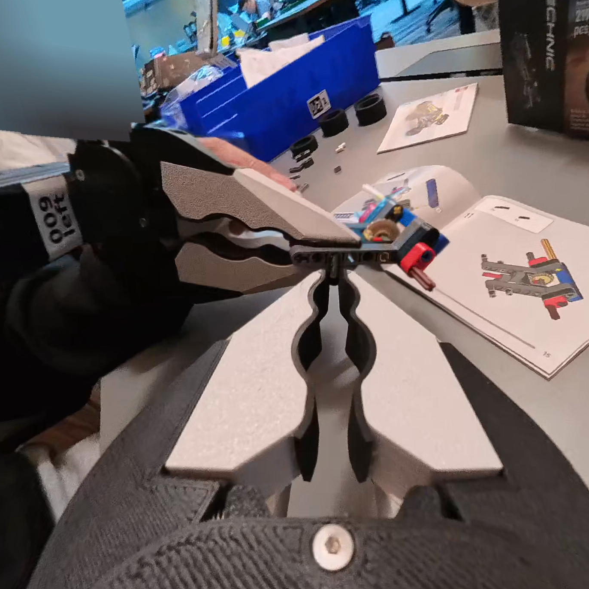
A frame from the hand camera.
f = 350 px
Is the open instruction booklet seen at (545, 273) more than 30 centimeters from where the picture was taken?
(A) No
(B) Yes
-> A
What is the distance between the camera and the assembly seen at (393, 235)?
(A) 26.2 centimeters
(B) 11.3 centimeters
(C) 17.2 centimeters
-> C
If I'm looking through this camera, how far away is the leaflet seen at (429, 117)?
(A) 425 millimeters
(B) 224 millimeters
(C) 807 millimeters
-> A
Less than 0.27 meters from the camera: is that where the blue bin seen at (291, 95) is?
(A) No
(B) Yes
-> A
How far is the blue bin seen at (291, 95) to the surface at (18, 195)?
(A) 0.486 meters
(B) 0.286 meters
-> A
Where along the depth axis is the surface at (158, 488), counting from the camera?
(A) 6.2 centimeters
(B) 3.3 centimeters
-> A
